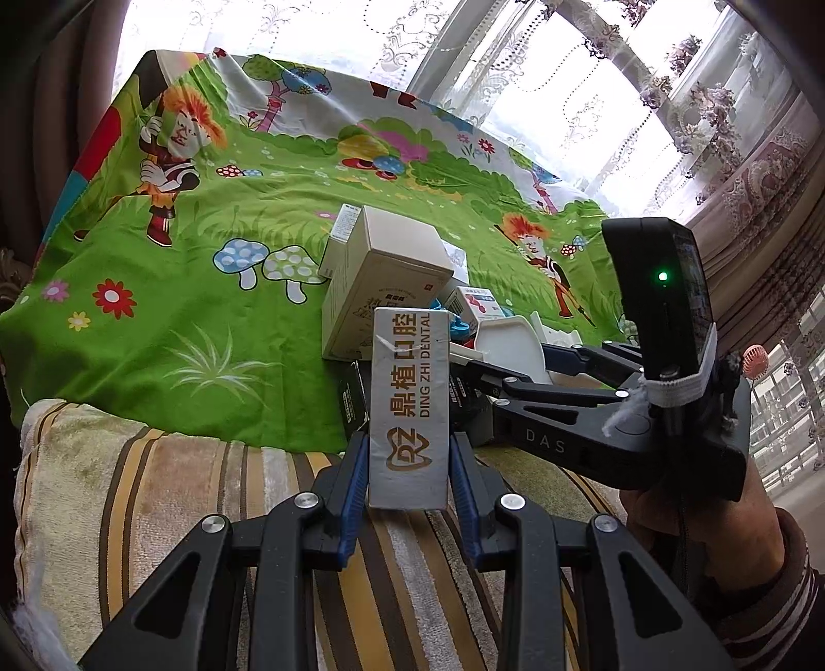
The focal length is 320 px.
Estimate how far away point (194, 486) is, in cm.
9.3
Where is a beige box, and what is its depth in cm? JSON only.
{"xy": [411, 348], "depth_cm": 12.2}
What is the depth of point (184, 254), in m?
0.201
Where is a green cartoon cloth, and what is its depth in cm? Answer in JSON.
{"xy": [170, 308], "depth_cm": 17.0}
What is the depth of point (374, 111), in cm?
45.2
